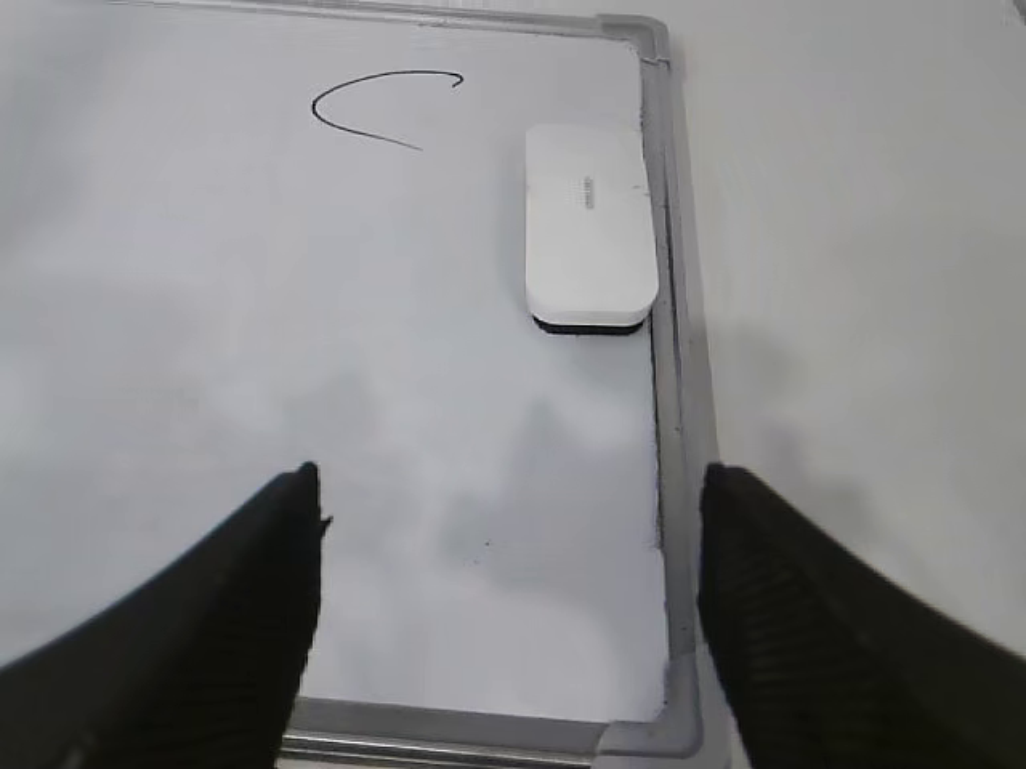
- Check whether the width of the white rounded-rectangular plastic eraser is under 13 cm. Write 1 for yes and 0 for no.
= 1
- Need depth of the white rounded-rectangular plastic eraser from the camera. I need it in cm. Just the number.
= 36.3
